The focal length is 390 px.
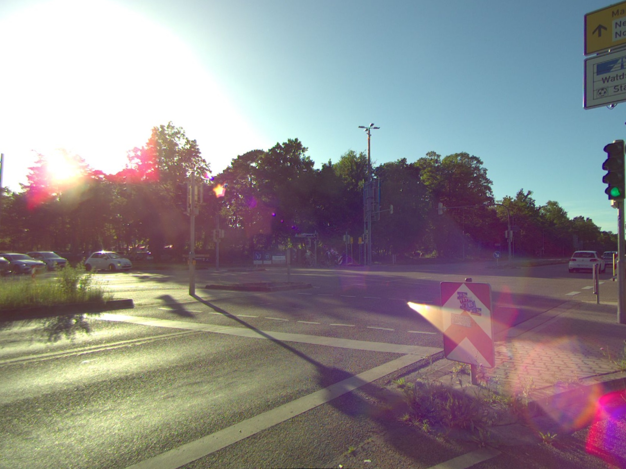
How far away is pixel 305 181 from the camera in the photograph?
6120 centimetres

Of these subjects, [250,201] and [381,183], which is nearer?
[250,201]

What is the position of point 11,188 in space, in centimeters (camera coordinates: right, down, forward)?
(-5646, -833, 7240)

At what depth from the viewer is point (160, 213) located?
50484 millimetres

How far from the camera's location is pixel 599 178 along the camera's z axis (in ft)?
26.0

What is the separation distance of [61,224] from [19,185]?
10.1m

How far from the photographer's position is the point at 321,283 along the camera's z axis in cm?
1380

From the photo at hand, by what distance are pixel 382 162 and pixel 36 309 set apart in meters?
66.7

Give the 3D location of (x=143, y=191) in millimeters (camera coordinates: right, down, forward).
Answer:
(-20468, -4952, 46685)

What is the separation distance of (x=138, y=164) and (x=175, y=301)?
47206 mm

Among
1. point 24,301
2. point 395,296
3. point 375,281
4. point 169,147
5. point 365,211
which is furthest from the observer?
point 169,147

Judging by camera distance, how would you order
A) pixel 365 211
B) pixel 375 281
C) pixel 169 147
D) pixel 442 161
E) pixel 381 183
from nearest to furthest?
pixel 375 281 → pixel 365 211 → pixel 169 147 → pixel 381 183 → pixel 442 161

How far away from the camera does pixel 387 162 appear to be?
70203 mm

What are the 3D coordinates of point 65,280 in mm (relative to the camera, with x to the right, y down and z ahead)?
(-5372, 954, 8389)

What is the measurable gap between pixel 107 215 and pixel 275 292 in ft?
225

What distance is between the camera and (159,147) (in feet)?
153

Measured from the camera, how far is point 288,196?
55.3 m

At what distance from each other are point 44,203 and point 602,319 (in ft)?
299

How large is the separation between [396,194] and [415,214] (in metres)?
10.2

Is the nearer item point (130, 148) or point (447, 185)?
point (130, 148)

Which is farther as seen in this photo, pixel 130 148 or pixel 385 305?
pixel 130 148

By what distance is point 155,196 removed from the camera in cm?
4827

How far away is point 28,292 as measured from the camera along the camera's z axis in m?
8.27
